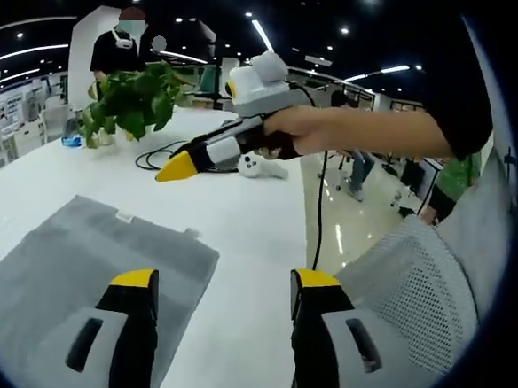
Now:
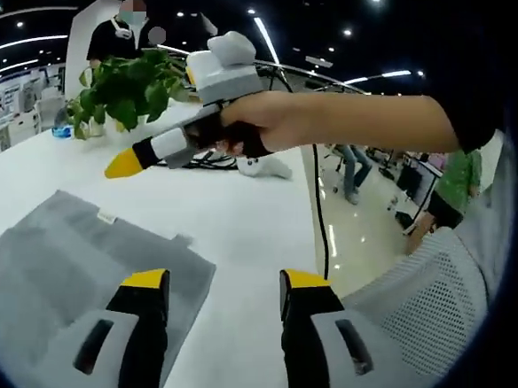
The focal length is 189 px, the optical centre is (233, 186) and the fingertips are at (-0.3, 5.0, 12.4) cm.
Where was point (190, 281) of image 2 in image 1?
[197, 265]
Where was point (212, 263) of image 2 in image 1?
[215, 251]
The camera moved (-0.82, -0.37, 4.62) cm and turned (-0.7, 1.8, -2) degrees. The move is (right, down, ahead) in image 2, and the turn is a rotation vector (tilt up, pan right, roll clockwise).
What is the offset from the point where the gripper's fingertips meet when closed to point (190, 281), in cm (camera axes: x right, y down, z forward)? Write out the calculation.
In image 1: (197, 265)
Lens distortion: too large to triangulate
Depth ≈ 18.6 cm
Right of the camera ≈ -4.7 cm
Down from the camera ≈ 10.5 cm
Offset = (right, down, depth) - fingertips = (-4.7, 10.5, 18.6) - (-0.3, 5.0, 12.4) = (-4.4, 5.5, 6.2) cm
Would the fingertips close on that exact spot? no
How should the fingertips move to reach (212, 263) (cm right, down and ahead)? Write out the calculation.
In image 1: (215, 251)
Lens distortion: too large to triangulate
Depth ≈ 21.4 cm
Right of the camera ≈ -2.5 cm
Down from the camera ≈ 9.3 cm
Offset = (right, down, depth) - fingertips = (-2.5, 9.3, 21.4) - (-0.3, 5.0, 12.4) = (-2.2, 4.3, 9.0) cm
Would the fingertips close on that exact spot? no
